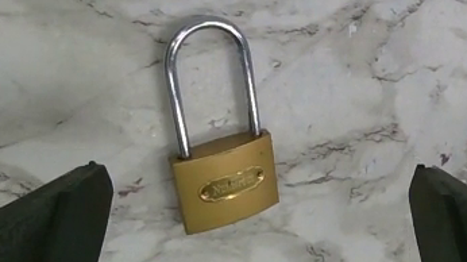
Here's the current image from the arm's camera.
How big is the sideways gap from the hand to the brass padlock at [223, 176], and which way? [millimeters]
From here, 25 millimeters to the left.
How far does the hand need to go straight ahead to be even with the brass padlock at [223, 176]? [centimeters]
7.4 centimeters or so.
